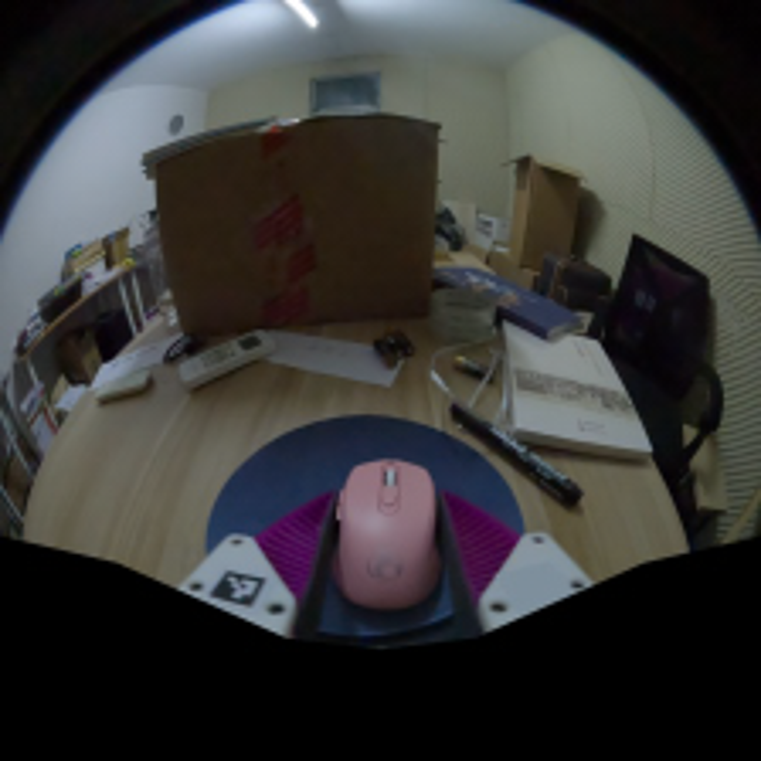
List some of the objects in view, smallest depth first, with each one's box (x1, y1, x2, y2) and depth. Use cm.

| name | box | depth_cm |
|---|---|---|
| black marker pen | [452, 401, 584, 506] | 21.7 |
| dark blue mouse pad | [207, 414, 523, 635] | 23.0 |
| white book | [503, 323, 652, 459] | 28.1 |
| small black object | [452, 357, 489, 380] | 33.6 |
| white remote control | [180, 330, 275, 391] | 34.6 |
| large cardboard box | [156, 116, 438, 336] | 34.7 |
| clear plastic container | [431, 289, 496, 343] | 37.1 |
| small black object | [387, 330, 414, 357] | 37.2 |
| white paper sheet | [265, 330, 401, 387] | 37.2 |
| small black object | [163, 336, 204, 364] | 38.0 |
| large cardboard box | [510, 156, 581, 272] | 146.8 |

